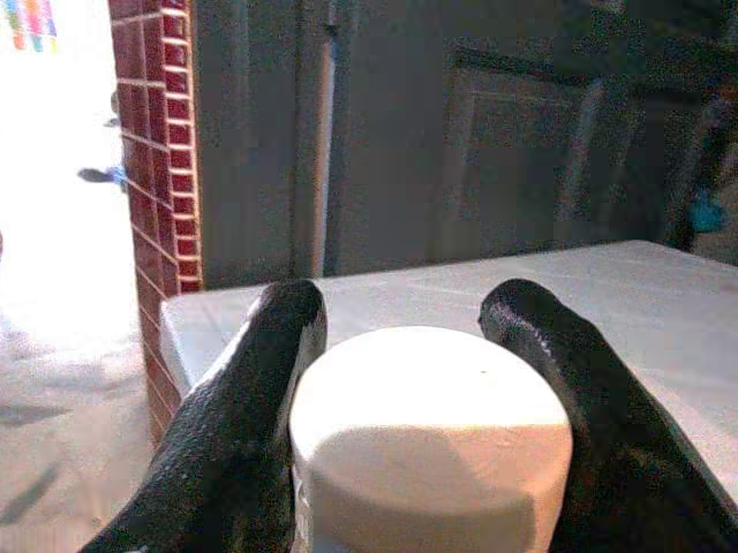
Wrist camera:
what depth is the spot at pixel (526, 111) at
22.3 in
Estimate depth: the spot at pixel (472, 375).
2.7 in
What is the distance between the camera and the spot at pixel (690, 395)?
13.7 in
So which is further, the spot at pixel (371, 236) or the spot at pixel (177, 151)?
The spot at pixel (371, 236)
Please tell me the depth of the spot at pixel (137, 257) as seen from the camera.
21.1 in
